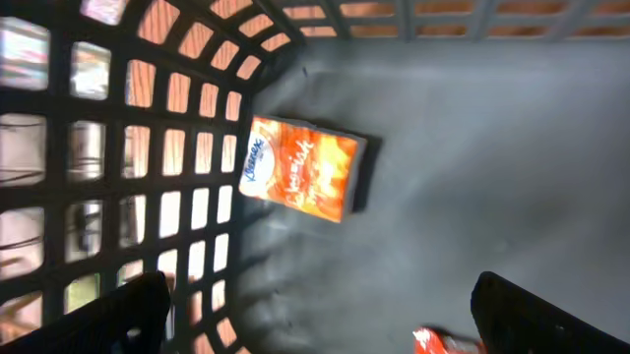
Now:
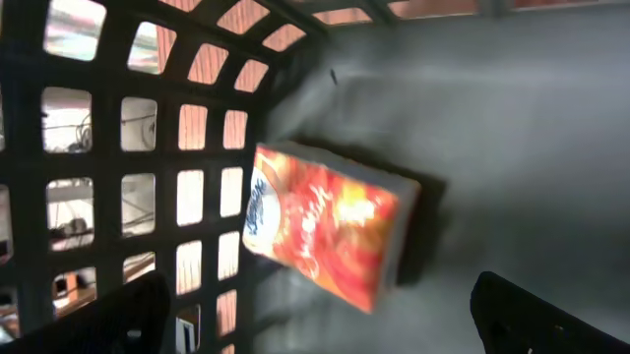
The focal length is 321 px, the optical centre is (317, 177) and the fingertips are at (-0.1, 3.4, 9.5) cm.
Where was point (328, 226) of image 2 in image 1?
[311, 166]
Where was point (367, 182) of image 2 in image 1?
[337, 135]
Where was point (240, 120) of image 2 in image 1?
[237, 99]
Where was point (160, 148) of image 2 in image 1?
[190, 112]
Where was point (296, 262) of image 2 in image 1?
[286, 196]
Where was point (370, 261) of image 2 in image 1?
[340, 184]
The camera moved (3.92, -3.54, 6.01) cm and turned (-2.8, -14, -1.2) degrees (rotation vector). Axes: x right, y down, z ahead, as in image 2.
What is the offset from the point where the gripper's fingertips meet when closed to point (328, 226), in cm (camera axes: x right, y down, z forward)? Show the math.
In image 1: (311, 166)
Lens distortion: small
Without the rotation = (311, 166) rotated by (2.8, 14, 1.2) degrees = (391, 150)
Shift in y = 150 - 226 = -76 px
Pixels from centre = 150 - 177 = -27 px
Depth = (focal length * move down - pixels from centre * move ahead) / shift = (321 * (-3.54) - (-27) * 6.01) / (-76) = (-1136.34 - (-162.27)) / (-76) = -974.07 / (-76) = 12.8 cm
Right of the camera = (x - centre x) * depth / focal length = (328 - 317) * 12.8 / 321 = 0.4 cm
Down from the camera = (y - centre y) * depth / focal length = (226 - 177) * 12.8 / 321 = 2.0 cm
Offset = (right, down, depth) - fingertips = (0.4, 2.0, 12.8) - (-0.1, 3.4, 9.5) = (0.5, -1.4, 3.3) cm
Between the fingers? no
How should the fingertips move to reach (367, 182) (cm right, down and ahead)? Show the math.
In image 1: (337, 135)
Lens distortion: small
Without the rotation = (337, 135) rotated by (2.8, 14, 1.2) degrees = (420, 118)
Shift in y = 118 - 182 = -64 px
Pixels from centre = 118 - 177 = -59 px
Depth = (focal length * move down - pixels from centre * move ahead) / shift = (321 * (-3.54) - (-59) * 6.01) / (-64) = (-1136.34 - (-354.59)) / (-64) = -781.75 / (-64) = 12.2 cm
Right of the camera = (x - centre x) * depth / focal length = (367 - 317) * 12.2 / 321 = 1.9 cm
Down from the camera = (y - centre y) * depth / focal length = (182 - 177) * 12.2 / 321 = 0.2 cm
Offset = (right, down, depth) - fingertips = (1.9, 0.2, 12.2) - (-0.1, 3.4, 9.5) = (2.0, -3.2, 2.7) cm
Between the fingers? no
